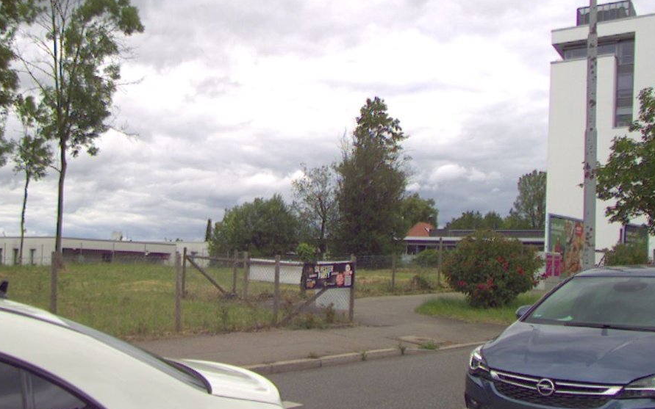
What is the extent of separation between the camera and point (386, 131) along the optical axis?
6405 centimetres

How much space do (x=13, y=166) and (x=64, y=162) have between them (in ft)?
27.3

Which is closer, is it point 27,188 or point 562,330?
point 562,330

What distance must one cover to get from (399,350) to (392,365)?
4.81 ft

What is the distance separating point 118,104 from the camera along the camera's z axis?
33.9 meters

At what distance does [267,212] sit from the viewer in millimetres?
55788

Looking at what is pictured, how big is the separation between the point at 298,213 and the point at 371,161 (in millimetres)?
7278

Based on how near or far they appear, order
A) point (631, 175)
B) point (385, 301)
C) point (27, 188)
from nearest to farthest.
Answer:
point (385, 301) → point (631, 175) → point (27, 188)

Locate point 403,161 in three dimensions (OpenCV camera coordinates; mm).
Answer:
(6590, -3598, 67843)

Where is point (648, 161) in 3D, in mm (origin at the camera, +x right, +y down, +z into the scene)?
(11498, -1441, 29068)

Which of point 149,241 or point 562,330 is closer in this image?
point 562,330

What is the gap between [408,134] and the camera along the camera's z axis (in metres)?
70.0

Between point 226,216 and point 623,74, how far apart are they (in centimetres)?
4476

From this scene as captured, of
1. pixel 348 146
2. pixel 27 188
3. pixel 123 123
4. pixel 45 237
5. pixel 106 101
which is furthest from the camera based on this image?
pixel 348 146

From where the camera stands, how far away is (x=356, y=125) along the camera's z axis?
68.0 metres

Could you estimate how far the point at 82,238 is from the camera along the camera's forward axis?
191 feet

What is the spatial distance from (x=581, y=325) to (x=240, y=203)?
5089 cm

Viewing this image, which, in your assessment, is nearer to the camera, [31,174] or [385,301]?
[385,301]

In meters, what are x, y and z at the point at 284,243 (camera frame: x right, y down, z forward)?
(-3.35, 2.89, 56.68)

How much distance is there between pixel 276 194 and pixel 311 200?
5066 millimetres

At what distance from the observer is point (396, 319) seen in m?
16.7

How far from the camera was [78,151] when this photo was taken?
31.4m

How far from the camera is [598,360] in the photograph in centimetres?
544
